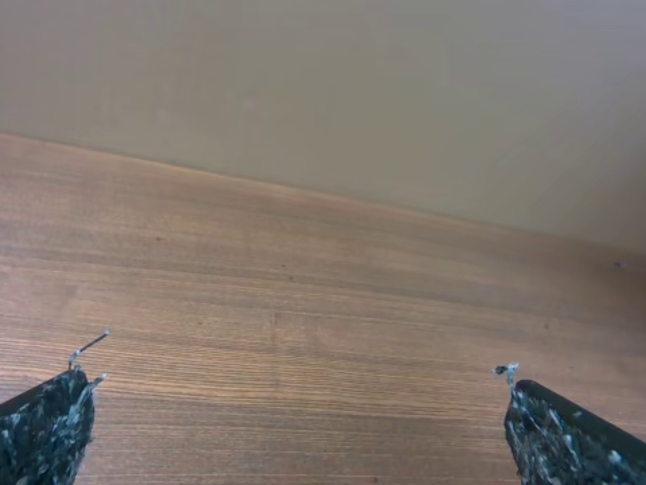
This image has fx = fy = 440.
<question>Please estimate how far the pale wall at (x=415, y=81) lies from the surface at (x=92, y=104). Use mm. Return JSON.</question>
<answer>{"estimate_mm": 418}</answer>
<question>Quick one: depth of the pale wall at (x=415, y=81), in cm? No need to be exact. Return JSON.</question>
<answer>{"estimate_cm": 59}</answer>
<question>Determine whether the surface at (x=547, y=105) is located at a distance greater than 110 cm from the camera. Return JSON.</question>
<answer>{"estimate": false}</answer>
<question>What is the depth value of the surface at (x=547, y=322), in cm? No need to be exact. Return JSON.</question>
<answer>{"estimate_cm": 51}</answer>
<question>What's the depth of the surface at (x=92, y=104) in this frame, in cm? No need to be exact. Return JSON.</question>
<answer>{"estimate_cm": 54}</answer>
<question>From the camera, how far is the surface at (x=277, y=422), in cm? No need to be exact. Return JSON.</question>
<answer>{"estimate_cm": 29}</answer>
